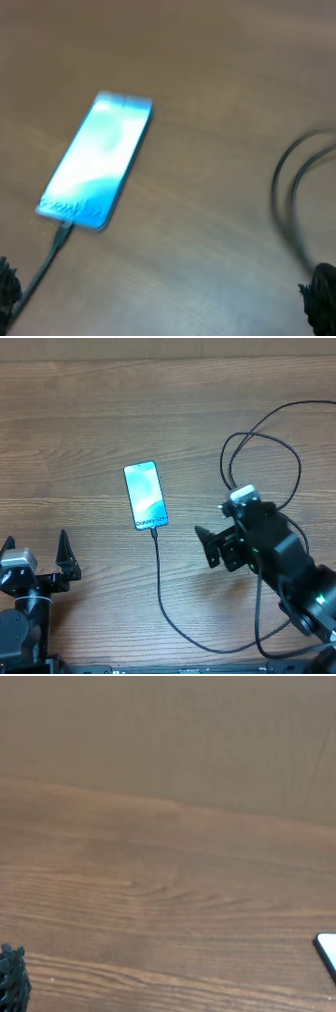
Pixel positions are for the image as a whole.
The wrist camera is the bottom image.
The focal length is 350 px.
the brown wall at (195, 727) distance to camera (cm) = 57.4
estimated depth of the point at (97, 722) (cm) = 59.6
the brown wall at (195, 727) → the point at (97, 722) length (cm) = 16.4
